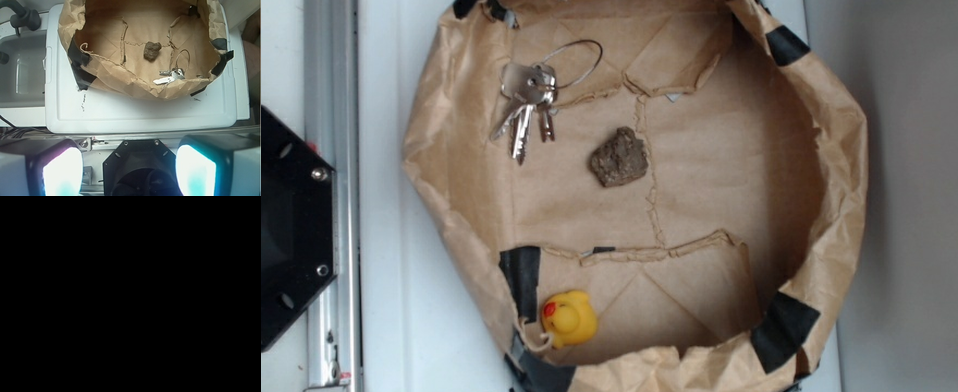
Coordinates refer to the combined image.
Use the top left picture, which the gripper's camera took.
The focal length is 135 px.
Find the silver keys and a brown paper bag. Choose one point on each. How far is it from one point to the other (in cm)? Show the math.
Silver keys: pixel (170, 77), depth ≈ 28.2 cm
Brown paper bag: pixel (123, 84), depth ≈ 17.1 cm
Gap in the image plane ≈ 10.4 cm
Depth gap = 28.2 - 17.1 = 11.1 cm
Distance = sqrt(gap in the image plane^2 + depth gap^2) = sqrt(10.4^2 + 11.1^2) = 15.2 cm
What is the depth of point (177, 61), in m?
0.287
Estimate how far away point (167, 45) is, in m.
0.290
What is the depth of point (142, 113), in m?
0.283
